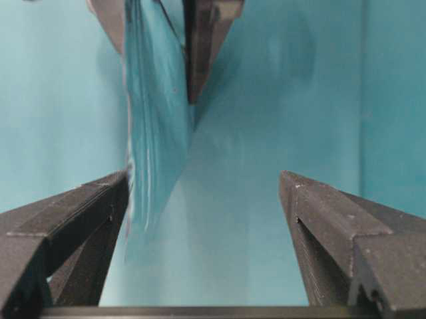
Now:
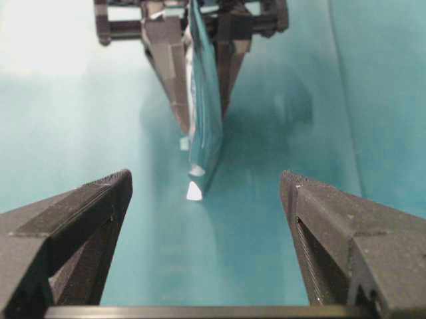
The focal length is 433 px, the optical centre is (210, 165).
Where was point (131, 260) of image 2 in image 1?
hidden
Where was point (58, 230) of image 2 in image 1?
on the gripper
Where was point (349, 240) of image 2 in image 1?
on the gripper
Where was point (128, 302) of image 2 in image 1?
hidden
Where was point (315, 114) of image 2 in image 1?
[317, 67]
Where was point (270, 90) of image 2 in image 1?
[266, 32]
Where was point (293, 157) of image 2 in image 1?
[284, 122]
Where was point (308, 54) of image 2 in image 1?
out of view
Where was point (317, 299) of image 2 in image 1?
on the gripper
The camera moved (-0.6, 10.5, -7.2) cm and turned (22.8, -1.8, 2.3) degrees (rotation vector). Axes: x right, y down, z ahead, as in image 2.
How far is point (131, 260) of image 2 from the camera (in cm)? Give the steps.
Match in image 1: hidden, so can't triangulate
Depth by eye ≈ 35.8 cm
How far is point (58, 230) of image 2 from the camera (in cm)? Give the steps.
Match in image 1: it moves with the camera, so can't triangulate
Depth by eye ≈ 9.8 cm
